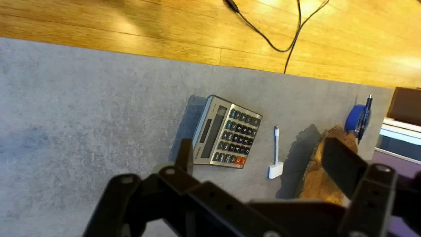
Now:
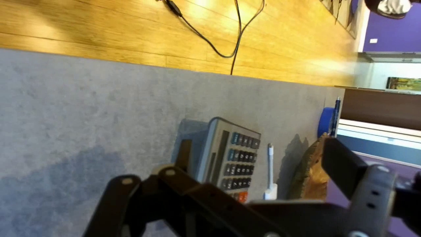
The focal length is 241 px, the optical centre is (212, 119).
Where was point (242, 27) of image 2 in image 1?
[302, 21]
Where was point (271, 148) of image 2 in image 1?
[277, 130]
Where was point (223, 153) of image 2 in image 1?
[220, 122]
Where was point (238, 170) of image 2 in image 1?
[235, 138]
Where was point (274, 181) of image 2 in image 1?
[281, 160]
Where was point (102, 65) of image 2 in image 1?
[141, 58]
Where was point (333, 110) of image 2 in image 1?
[363, 107]
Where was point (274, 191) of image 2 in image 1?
[280, 166]
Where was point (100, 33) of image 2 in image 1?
[166, 28]
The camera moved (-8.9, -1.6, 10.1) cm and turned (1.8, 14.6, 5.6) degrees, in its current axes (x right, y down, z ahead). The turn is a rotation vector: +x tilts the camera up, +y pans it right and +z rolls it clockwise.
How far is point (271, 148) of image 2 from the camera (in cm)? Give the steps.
In image 1: (277, 130)
Lens distortion: small
With the camera's turn undone = (277, 130) rotated by (-1.8, -14.6, -5.6) degrees = (215, 134)
Disparity in x = 215 - 271 = -56 px
Pixels from centre = 215 - 212 = 3 px
Depth = (focal length * move right - pixels from centre * move ahead) / disparity = (241 * (-8.9) - 3 * 10.1) / (-56) = (-2144.9 - 30.3) / (-56) = -2175.2 / (-56) = 38.8 cm
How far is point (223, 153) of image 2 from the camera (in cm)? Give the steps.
In image 1: (220, 122)
Lens distortion: small
With the camera's turn undone = (220, 122) rotated by (-1.8, -14.6, -5.6) degrees = (158, 132)
Disparity in x = 158 - 223 = -65 px
Pixels from centre = 158 - 212 = -54 px
Depth = (focal length * move right - pixels from centre * move ahead) / disparity = (241 * (-8.9) - (-54) * 10.1) / (-65) = (-2144.9 - (-545.4)) / (-65) = -1599.5 / (-65) = 24.6 cm
